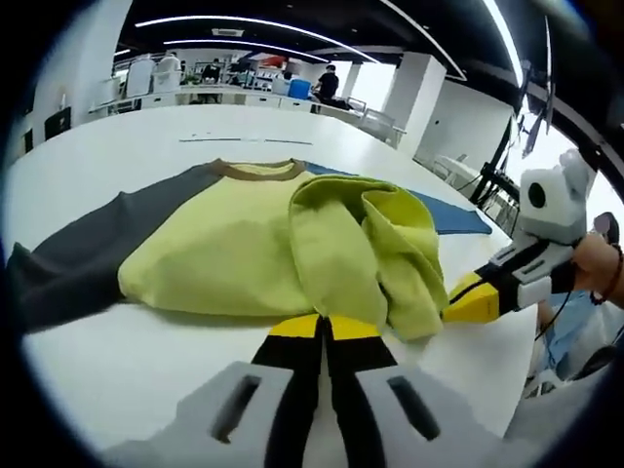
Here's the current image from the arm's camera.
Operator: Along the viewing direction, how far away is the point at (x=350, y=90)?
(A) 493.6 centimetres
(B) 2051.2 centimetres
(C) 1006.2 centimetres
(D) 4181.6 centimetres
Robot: A
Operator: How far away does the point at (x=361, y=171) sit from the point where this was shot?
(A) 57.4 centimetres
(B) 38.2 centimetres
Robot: B
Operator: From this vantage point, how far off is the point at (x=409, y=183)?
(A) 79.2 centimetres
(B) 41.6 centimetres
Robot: B
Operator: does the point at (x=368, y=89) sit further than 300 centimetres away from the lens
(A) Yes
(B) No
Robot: A
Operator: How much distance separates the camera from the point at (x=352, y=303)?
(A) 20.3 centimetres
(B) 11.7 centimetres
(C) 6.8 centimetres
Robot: B
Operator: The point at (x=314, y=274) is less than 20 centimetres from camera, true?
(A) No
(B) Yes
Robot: B
